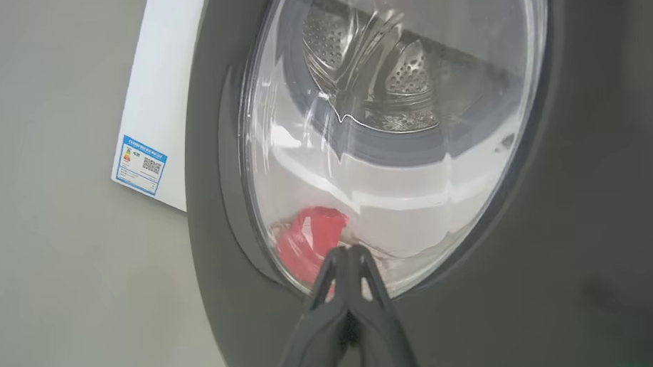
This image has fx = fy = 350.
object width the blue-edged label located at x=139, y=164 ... 7.0 cm
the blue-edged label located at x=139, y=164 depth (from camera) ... 57.2 cm
